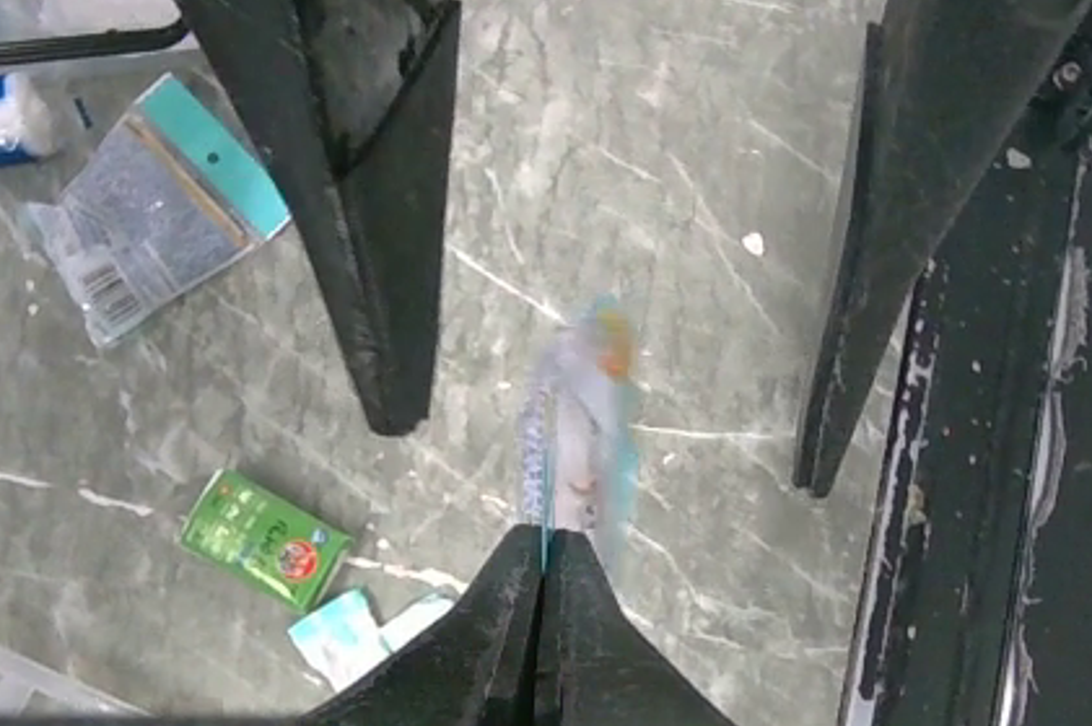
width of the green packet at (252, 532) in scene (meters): 0.032
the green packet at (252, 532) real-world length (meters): 0.058
